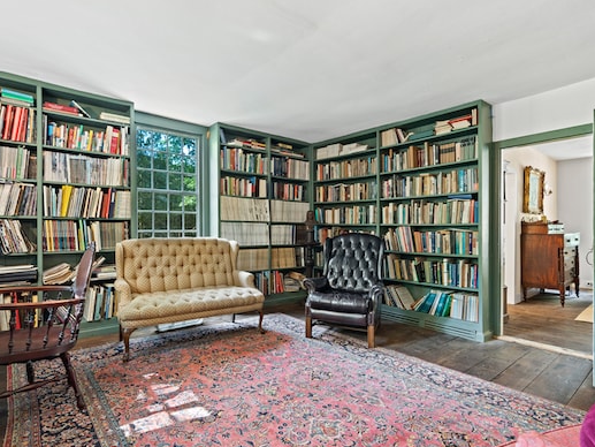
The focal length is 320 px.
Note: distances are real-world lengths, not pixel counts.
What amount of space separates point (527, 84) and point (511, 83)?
0.52 ft

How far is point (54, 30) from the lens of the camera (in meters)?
2.22

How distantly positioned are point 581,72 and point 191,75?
3347mm

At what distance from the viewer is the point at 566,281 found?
5025 mm

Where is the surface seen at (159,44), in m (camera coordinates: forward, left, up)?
(2.39, 1.03, 1.33)

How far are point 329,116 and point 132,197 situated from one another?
2.48m

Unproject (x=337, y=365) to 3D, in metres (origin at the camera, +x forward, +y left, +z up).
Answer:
(2.58, -0.32, -1.15)

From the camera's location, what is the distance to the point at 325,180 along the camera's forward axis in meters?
5.06

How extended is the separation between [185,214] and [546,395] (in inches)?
159

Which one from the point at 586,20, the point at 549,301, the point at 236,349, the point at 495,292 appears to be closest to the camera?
the point at 586,20

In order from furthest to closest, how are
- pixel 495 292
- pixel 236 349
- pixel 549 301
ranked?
pixel 549 301, pixel 495 292, pixel 236 349

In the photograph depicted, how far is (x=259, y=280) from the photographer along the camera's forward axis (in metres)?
4.52

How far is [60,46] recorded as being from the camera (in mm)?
2431

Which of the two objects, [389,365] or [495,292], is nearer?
[389,365]

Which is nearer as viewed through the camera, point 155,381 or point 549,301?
point 155,381

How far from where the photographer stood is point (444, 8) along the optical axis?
197 cm

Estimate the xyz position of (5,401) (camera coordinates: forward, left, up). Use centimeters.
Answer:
(202, 187, -114)

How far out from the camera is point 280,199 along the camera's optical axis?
485cm

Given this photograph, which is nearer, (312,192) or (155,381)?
(155,381)

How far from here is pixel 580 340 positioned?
327 centimetres

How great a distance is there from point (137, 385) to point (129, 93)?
2768 millimetres

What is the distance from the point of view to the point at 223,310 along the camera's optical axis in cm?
307

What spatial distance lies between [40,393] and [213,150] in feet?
10.1
